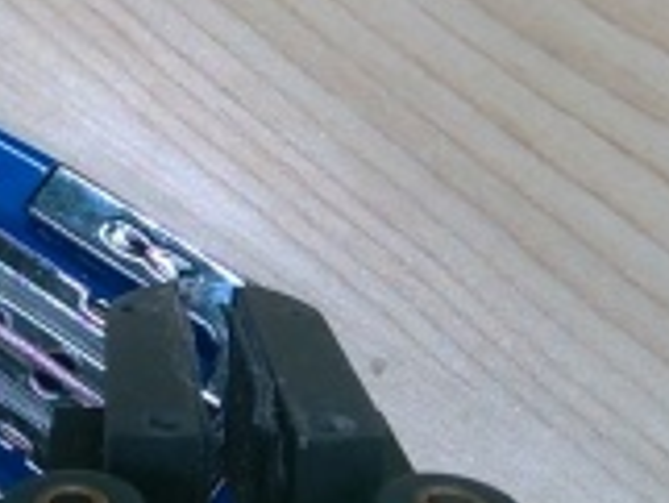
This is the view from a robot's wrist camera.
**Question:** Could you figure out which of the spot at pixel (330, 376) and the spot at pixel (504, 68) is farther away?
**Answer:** The spot at pixel (504, 68) lies farther out.

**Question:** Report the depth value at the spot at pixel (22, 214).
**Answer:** Estimated at 12 centimeters.

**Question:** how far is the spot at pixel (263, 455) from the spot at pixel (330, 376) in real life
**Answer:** Around 1 centimeter, point to point.

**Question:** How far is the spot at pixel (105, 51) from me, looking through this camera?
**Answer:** Somewhere near 16 centimeters.

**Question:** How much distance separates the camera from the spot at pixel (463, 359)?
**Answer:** I'd say 14 centimeters.

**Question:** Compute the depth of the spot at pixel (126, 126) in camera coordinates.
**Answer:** Roughly 15 centimeters.

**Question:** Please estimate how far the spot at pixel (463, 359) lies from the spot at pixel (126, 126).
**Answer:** Just about 7 centimeters.

